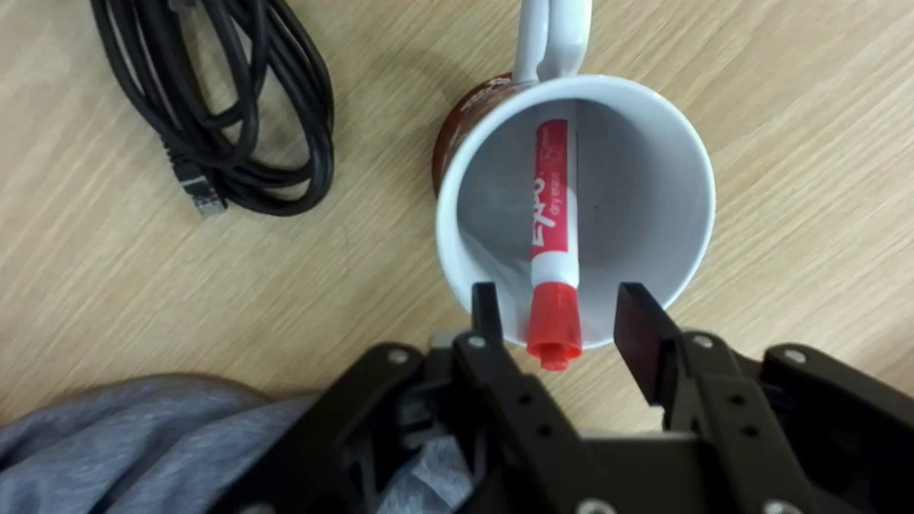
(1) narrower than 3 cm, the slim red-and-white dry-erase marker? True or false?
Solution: true
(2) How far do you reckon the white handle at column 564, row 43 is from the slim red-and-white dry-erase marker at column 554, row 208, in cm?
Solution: About 5.4 cm, straight-line.
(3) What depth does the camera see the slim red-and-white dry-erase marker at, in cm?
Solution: Roughly 18.2 cm from the viewpoint.
